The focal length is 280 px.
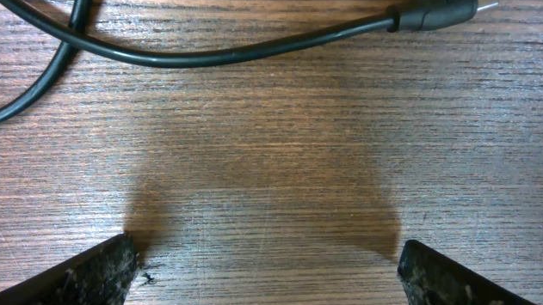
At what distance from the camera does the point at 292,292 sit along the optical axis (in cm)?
10.7

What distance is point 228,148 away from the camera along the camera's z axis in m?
0.09

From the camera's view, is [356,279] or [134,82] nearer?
[134,82]

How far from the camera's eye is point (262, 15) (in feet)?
0.24

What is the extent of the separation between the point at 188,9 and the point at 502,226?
0.410 ft

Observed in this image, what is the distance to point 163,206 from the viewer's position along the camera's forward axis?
93 millimetres

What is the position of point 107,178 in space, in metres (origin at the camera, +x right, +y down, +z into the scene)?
(-0.052, 0.008, 0.088)

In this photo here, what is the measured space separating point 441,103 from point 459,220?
0.145ft

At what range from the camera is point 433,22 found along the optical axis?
0.07 meters

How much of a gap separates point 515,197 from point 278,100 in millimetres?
88

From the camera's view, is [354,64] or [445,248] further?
[445,248]

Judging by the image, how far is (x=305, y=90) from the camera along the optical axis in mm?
80

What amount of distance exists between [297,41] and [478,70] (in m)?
0.05

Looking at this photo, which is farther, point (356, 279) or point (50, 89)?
point (356, 279)

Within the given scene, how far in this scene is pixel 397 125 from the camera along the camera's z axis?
3.34 inches

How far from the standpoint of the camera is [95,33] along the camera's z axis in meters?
0.07

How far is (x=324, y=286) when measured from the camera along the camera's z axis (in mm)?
107

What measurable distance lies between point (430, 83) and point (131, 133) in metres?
0.09

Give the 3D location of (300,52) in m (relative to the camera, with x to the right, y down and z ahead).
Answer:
(0.008, -0.027, 0.077)

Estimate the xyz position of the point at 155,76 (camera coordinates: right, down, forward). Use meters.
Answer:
(-0.033, -0.021, 0.078)

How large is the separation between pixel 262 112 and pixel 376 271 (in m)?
0.07
